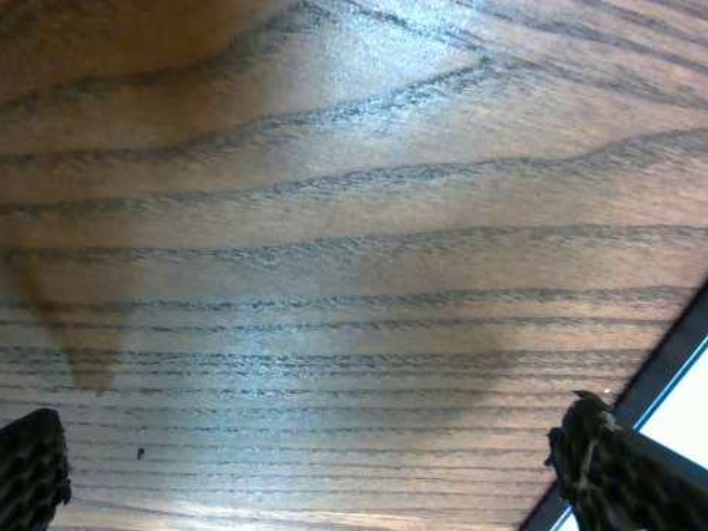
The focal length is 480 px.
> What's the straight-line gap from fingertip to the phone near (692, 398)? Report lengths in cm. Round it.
approximately 11 cm
